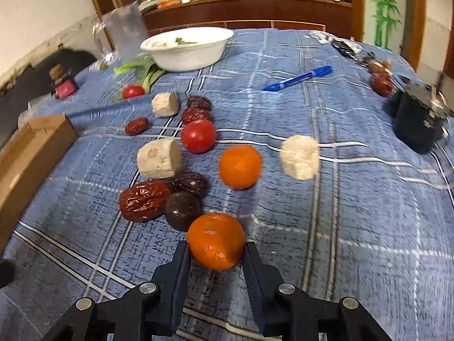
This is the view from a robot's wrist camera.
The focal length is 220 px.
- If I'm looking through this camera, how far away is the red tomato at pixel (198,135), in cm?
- It's about 17.6 centimetres away.
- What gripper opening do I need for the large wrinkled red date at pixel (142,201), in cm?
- 2.8 centimetres or so.
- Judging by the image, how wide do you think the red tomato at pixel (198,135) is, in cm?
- Somewhere near 3.0 centimetres.
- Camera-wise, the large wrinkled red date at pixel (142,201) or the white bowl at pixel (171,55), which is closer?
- That's the large wrinkled red date.
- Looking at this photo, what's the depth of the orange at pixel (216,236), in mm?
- About 111 millimetres.
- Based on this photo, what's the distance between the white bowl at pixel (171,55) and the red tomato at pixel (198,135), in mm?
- That's roughly 185 millimetres.
